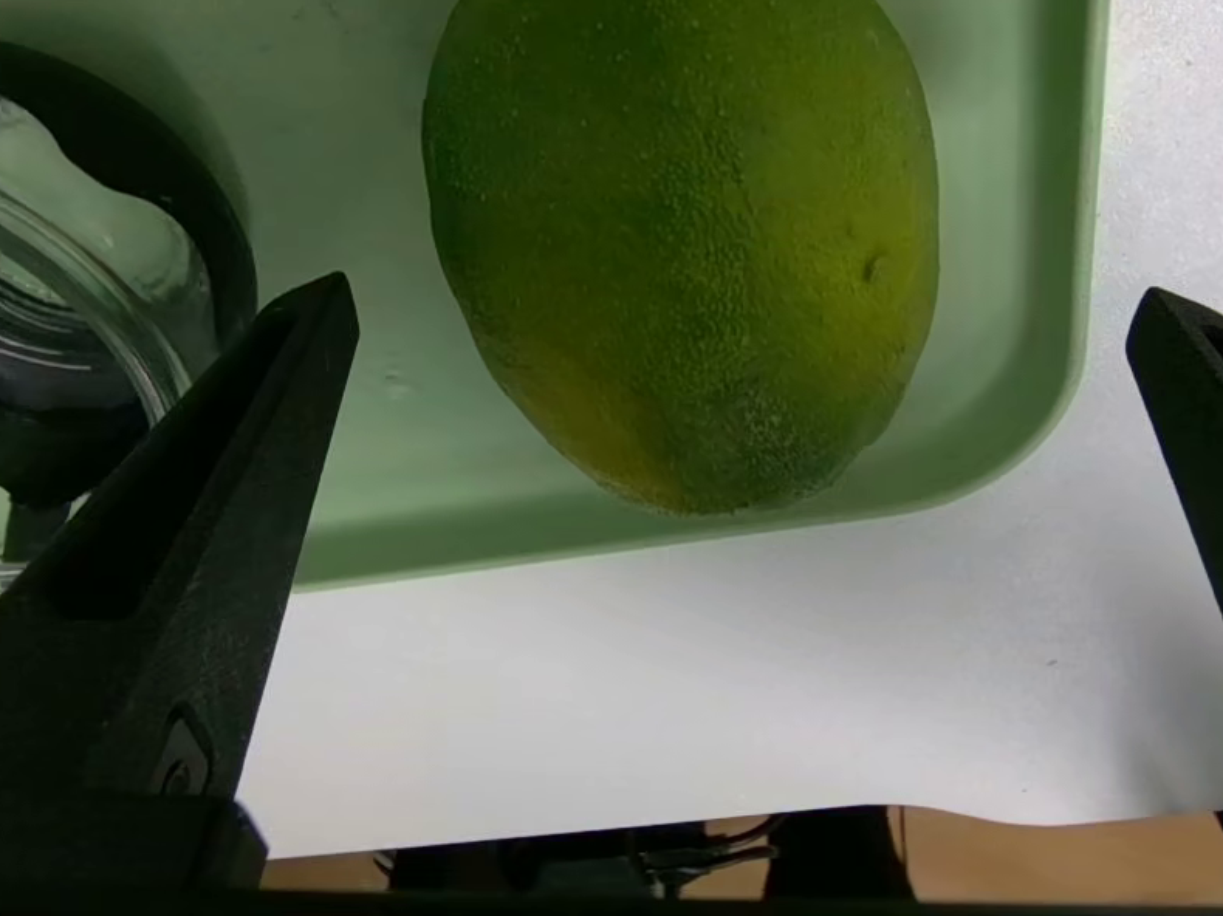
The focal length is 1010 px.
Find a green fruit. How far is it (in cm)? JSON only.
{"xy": [685, 203], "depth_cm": 10.0}
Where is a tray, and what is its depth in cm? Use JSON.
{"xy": [616, 550], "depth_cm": 20.9}
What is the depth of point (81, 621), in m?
0.073
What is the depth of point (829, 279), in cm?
10.6
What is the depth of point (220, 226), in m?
0.151
